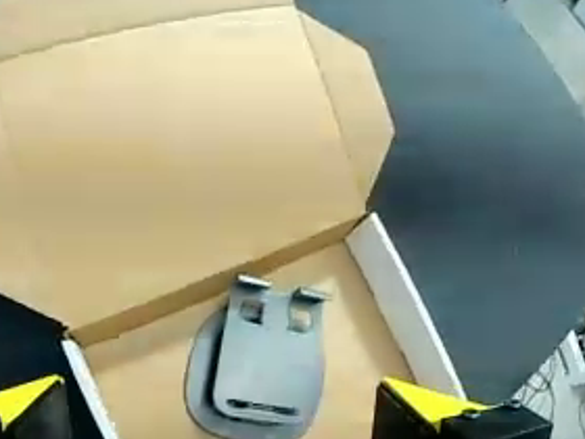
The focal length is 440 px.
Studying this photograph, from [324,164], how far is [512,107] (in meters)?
0.323

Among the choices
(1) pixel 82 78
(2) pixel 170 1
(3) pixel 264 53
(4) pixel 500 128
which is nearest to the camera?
(1) pixel 82 78

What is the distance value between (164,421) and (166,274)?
0.085 meters

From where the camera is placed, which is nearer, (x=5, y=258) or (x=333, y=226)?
(x=5, y=258)

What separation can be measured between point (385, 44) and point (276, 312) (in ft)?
0.974

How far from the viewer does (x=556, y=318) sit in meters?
0.362

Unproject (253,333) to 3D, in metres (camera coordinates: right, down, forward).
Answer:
(-0.021, 0.063, 0.240)

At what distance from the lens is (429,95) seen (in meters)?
0.403

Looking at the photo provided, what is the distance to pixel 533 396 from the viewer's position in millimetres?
1265

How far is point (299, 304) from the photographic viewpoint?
25.8 centimetres

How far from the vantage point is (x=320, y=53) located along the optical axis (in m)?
0.262

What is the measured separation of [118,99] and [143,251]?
3.10 inches

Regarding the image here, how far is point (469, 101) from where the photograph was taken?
16.72 inches

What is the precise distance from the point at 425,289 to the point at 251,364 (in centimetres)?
14.9

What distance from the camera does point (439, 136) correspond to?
384mm

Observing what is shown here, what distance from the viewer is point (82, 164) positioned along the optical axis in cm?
19.5

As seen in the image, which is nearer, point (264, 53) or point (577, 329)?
point (264, 53)

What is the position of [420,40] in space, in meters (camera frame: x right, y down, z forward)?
(0.144, -0.191, 0.438)

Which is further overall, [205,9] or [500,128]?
[500,128]

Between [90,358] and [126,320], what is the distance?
3.4cm

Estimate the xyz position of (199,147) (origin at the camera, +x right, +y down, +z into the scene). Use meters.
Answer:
(-0.048, -0.038, 0.226)

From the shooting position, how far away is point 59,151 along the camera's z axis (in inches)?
7.43

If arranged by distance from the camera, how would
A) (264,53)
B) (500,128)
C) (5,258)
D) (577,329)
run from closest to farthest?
(5,258), (264,53), (500,128), (577,329)
